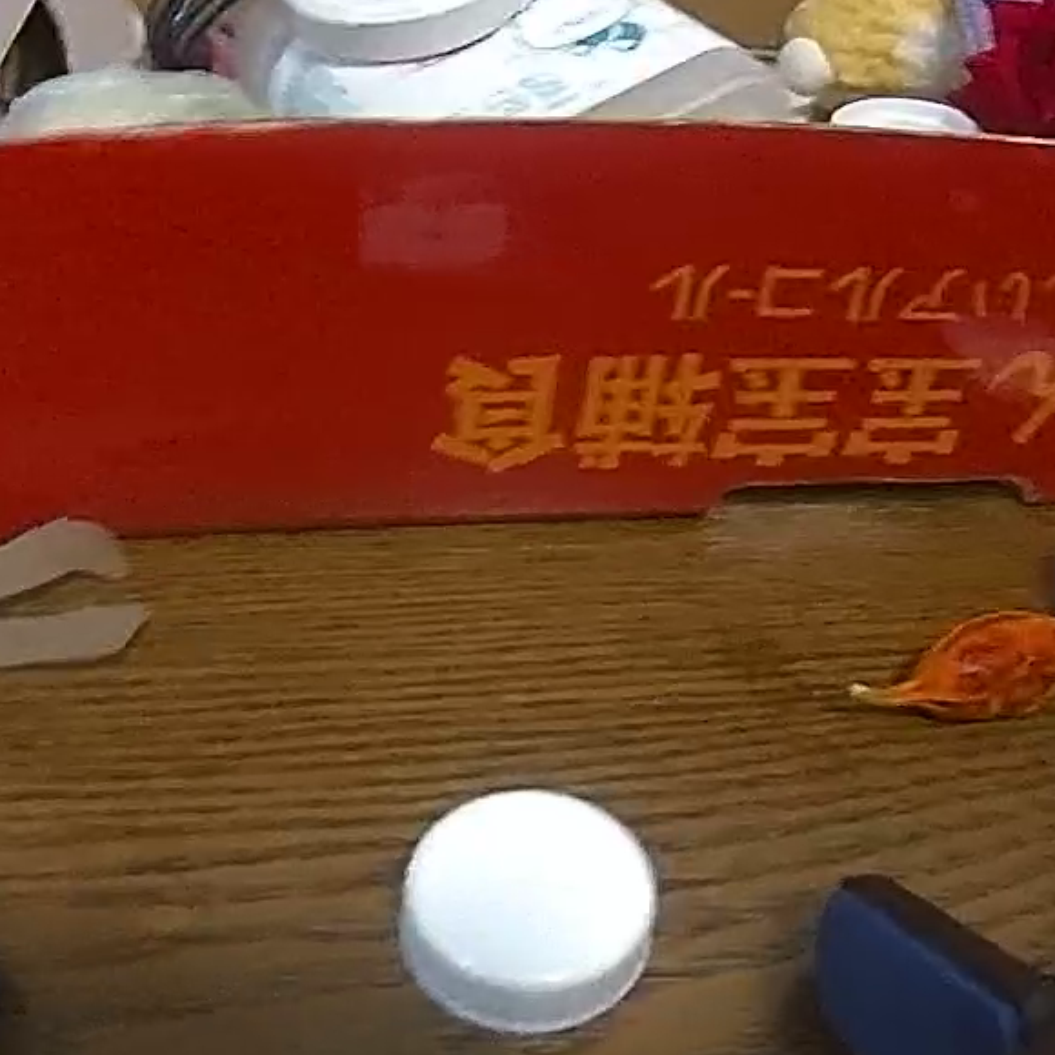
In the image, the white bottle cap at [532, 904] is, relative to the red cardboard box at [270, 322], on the right.
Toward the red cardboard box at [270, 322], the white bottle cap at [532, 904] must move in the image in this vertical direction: up.
